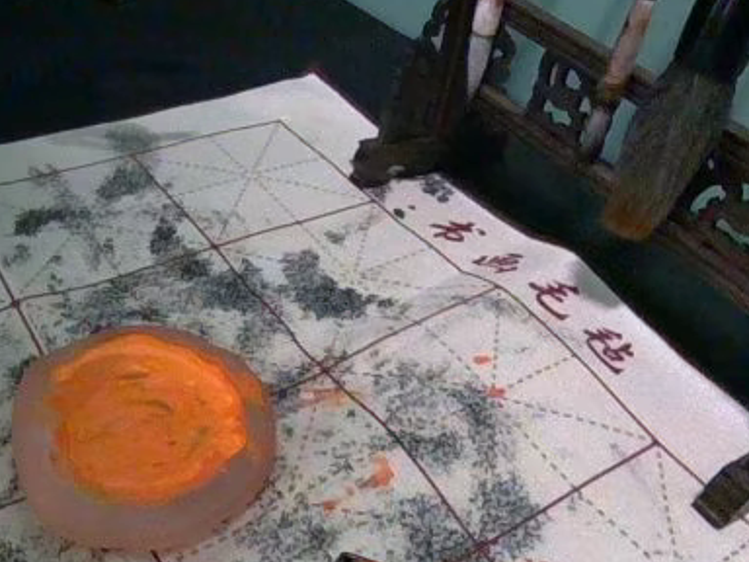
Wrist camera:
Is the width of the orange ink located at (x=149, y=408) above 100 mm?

Nope

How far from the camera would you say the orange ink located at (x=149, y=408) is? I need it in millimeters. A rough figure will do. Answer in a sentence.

The z-distance from the camera to the orange ink located at (x=149, y=408) is 287 mm.

